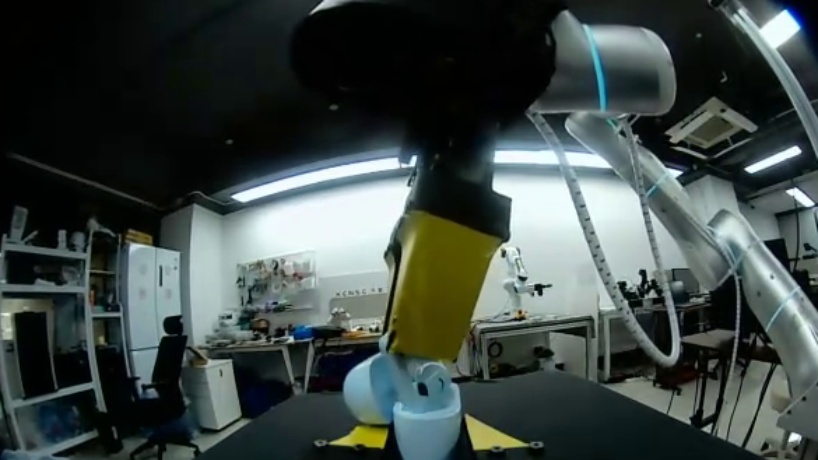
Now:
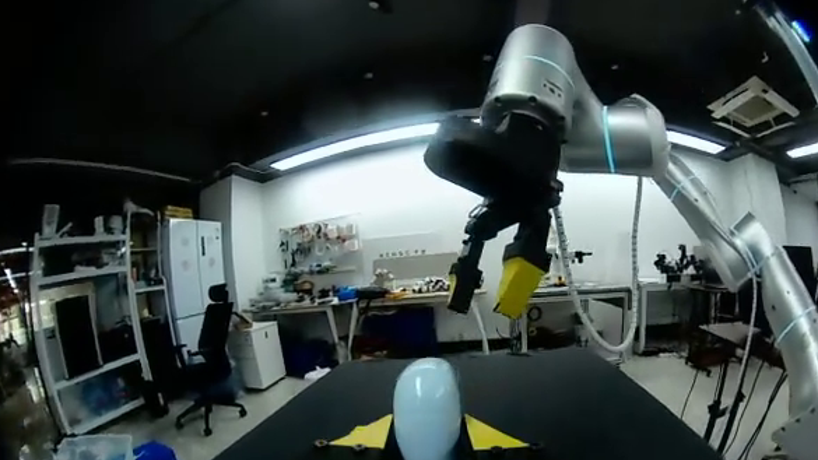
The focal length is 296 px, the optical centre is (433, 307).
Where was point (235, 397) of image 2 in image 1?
[190, 437]
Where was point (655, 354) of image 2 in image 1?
[621, 380]
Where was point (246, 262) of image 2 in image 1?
[203, 296]
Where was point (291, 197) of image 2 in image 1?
[250, 232]
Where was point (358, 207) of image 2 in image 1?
[316, 244]
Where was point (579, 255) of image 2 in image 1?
[539, 287]
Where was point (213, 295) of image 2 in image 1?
[167, 327]
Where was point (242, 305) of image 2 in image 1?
[197, 341]
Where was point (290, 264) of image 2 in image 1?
[246, 301]
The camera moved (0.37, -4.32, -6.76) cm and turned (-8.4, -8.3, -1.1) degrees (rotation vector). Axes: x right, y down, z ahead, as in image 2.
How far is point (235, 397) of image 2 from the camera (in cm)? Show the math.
In image 1: (190, 437)
Lens distortion: too large to triangulate
Depth by eye ≈ 221.8 cm
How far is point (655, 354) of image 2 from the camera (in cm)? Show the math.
In image 1: (621, 380)
Lens distortion: too large to triangulate
Depth by eye ≈ 241.6 cm
